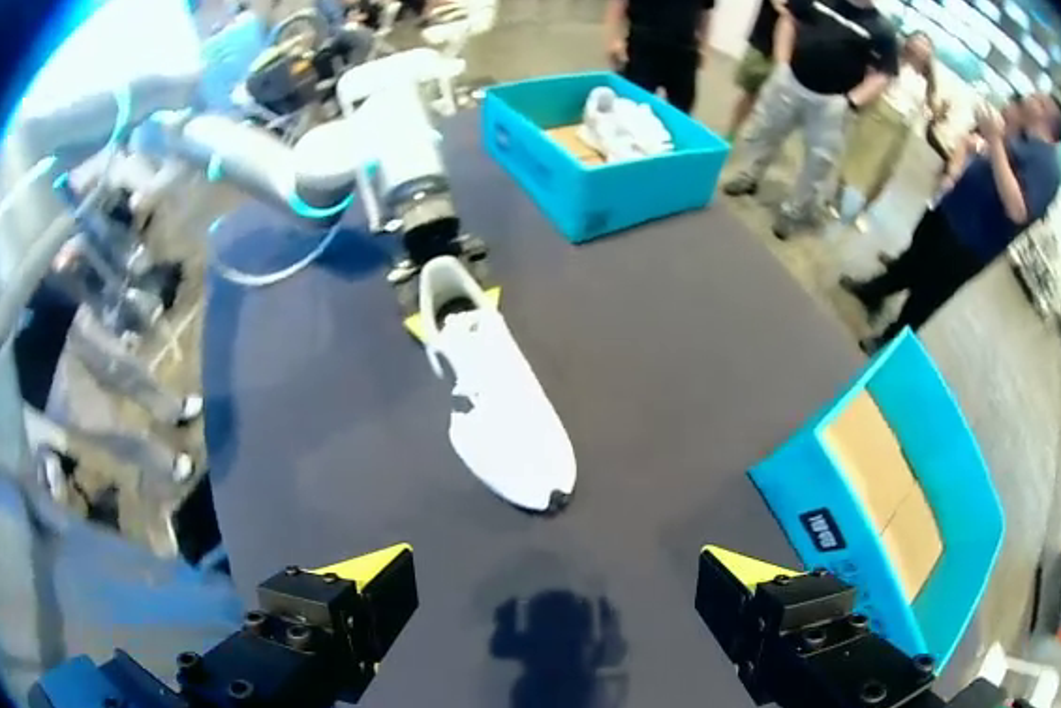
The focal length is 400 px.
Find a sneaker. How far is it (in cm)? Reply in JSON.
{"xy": [509, 436], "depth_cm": 37.3}
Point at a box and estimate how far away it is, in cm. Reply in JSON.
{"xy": [590, 201], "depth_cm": 49.9}
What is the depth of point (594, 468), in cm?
43.8
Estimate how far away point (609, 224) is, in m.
0.562
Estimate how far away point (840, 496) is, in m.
0.305
